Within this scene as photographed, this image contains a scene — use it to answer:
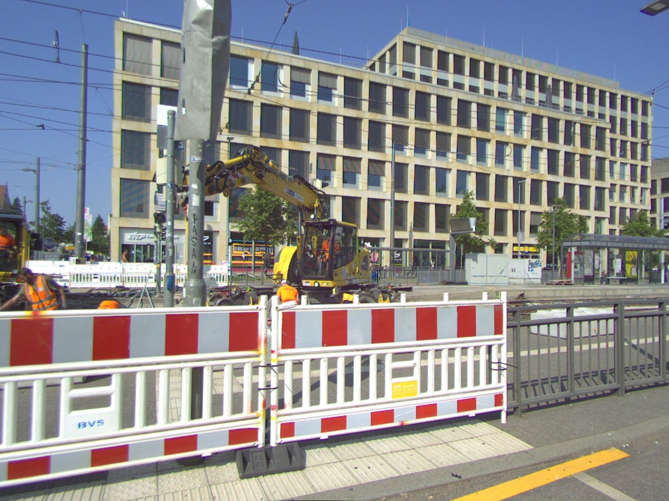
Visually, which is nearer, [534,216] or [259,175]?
[259,175]

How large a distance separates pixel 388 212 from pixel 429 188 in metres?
9.81

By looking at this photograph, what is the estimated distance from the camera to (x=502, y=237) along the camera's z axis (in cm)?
4789

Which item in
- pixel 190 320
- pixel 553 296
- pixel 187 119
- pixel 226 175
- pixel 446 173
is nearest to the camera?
pixel 187 119

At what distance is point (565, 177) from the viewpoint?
52.1 m

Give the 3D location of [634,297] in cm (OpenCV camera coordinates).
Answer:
(1437, 217, 2033)

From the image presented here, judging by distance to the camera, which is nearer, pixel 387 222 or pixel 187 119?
pixel 187 119

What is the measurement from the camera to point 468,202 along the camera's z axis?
122 ft

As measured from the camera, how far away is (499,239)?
4763 cm

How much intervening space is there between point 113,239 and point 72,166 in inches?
352

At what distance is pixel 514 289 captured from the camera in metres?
18.4

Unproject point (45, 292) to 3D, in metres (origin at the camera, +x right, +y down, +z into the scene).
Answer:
(-5.09, 0.71, 7.04)

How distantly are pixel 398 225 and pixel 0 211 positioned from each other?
35.2m

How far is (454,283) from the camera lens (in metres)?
21.1

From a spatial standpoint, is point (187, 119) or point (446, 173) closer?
point (187, 119)

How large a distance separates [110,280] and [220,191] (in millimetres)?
10464

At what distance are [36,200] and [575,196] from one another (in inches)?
2316

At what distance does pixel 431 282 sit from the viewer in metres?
22.1

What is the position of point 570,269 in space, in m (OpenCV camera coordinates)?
(14.38, 1.09, 25.70)

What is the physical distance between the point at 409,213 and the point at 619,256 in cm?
1893

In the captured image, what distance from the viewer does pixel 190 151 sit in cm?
278

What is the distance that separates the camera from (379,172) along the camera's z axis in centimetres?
4156

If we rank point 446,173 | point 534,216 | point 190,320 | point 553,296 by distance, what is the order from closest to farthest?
point 190,320 → point 553,296 → point 446,173 → point 534,216
